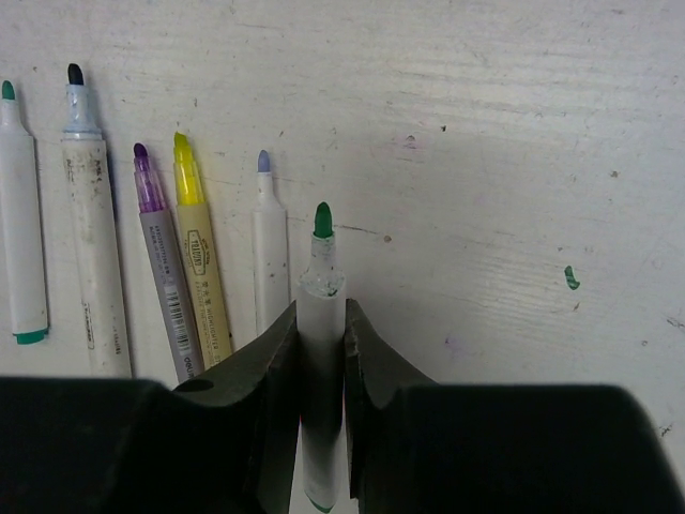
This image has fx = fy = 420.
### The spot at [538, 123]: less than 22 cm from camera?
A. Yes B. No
A. Yes

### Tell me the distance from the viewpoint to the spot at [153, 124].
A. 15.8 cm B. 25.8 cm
A. 15.8 cm

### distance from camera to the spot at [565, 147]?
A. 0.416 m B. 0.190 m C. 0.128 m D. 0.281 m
C. 0.128 m

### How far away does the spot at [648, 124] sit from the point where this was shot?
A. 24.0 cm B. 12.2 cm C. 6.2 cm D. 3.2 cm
B. 12.2 cm

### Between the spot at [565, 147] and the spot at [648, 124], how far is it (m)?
0.023 m.

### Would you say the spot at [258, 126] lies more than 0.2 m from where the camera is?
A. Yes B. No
B. No

